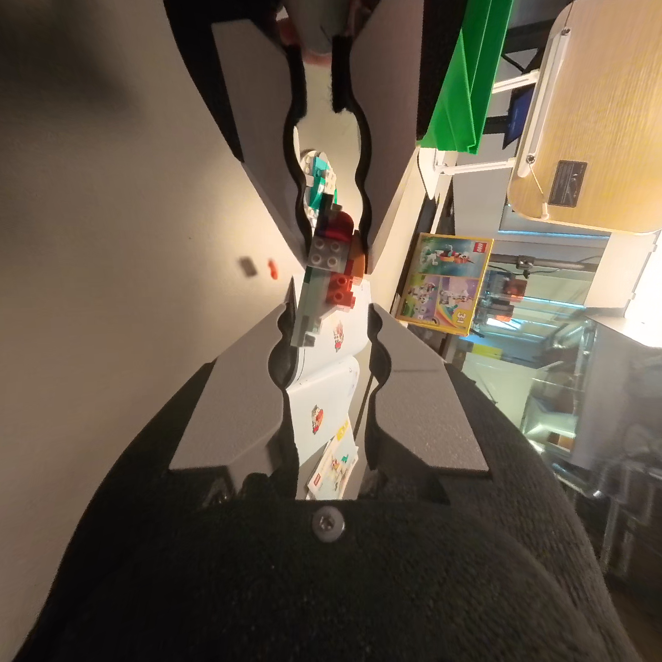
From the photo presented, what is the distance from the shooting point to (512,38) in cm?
118.9

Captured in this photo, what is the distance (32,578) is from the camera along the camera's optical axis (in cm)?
13.9

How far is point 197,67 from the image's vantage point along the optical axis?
9.9 cm

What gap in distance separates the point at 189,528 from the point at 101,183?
15.1 cm

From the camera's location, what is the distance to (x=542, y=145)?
0.45 m

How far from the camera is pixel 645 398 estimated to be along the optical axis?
3626 millimetres

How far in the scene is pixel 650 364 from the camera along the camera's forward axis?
3425 mm

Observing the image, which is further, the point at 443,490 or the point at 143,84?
the point at 143,84

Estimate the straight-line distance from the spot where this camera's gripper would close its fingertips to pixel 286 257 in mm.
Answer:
114

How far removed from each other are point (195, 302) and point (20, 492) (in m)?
0.12

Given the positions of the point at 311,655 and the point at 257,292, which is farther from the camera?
the point at 257,292

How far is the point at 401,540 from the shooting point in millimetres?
48

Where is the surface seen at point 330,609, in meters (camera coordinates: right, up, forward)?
(0.000, -0.041, 0.041)

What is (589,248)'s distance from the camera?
4.31 metres

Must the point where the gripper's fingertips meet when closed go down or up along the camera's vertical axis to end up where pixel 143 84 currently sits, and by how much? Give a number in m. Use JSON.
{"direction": "up", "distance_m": 0.103}

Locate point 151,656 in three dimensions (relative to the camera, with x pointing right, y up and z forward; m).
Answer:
(-0.024, -0.043, 0.037)

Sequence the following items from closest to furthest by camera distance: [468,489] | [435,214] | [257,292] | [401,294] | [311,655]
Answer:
[311,655] < [468,489] < [257,292] < [401,294] < [435,214]

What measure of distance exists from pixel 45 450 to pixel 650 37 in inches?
32.87

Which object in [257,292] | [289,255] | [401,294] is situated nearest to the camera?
[257,292]

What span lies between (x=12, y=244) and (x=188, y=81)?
0.383 ft

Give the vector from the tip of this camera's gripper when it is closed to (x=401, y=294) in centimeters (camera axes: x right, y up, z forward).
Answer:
(15.1, 6.4, 43.6)

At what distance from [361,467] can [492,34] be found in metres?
0.76

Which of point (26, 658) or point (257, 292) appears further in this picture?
point (257, 292)

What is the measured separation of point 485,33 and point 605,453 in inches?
210.63

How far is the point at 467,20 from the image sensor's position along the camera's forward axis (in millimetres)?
358

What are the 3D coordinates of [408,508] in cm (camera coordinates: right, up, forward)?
(1.5, -3.3, 5.2)

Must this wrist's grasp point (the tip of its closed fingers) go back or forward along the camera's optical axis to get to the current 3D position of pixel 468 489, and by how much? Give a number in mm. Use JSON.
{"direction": "back", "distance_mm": 94}
